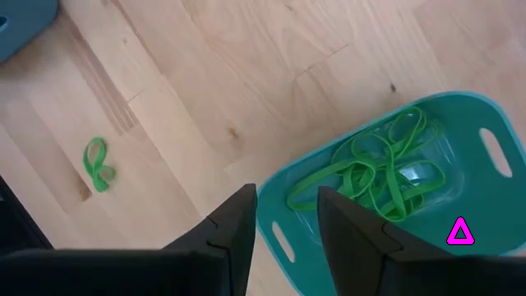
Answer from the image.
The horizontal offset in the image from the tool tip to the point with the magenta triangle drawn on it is 12.4 centimetres right.
